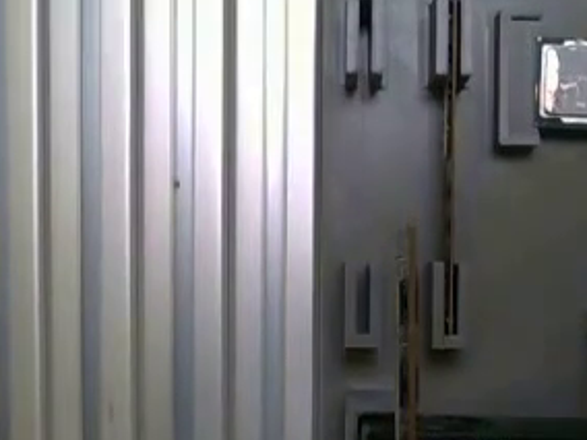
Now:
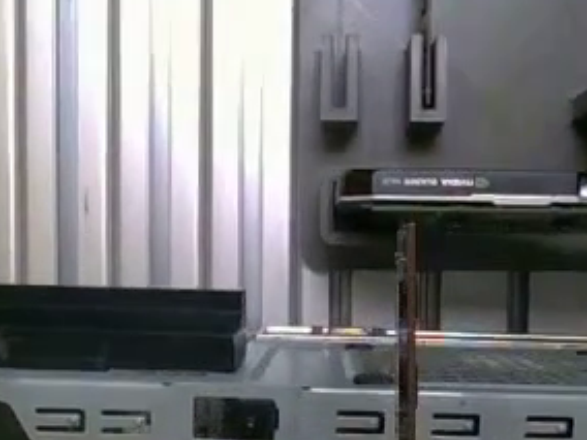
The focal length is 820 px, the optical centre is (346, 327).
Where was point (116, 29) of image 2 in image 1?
[140, 240]
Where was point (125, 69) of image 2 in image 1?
[148, 279]
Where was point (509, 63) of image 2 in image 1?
[529, 276]
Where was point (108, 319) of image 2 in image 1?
out of view
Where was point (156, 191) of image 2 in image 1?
[179, 398]
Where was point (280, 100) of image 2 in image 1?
[301, 309]
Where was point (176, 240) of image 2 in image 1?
out of view
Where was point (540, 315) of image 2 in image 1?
out of view
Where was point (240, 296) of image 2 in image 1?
out of view
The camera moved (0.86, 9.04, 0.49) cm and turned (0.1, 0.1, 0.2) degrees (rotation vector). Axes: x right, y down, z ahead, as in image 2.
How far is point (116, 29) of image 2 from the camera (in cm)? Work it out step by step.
In image 1: (140, 240)
Lens distortion: small
Without the rotation = (140, 240) rotated by (-0.1, -0.1, -0.2) degrees = (138, 242)
Shift in y = 242 − 29 = 213 px
Pixels from centre = 242 − 327 = -85 px
Depth = (focal length × move down − pixels from centre × move ahead) / shift = (820 × 9.04 − (-85) × 0.49) / 213 = (7412.8 − (-41.65)) / 213 = 7454.45 / 213 = 35.0 cm
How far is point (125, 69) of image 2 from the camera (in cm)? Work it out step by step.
In image 1: (148, 279)
Lens distortion: small
Without the rotation = (148, 279) rotated by (-0.1, -0.1, -0.2) degrees = (146, 281)
Shift in y = 281 − 69 = 212 px
Pixels from centre = 281 − 327 = -46 px
Depth = (focal length × move down − pixels from centre × move ahead) / shift = (820 × 9.04 − (-46) × 0.49) / 212 = (7412.8 − (-22.54)) / 212 = 7435.34 / 212 = 35.1 cm
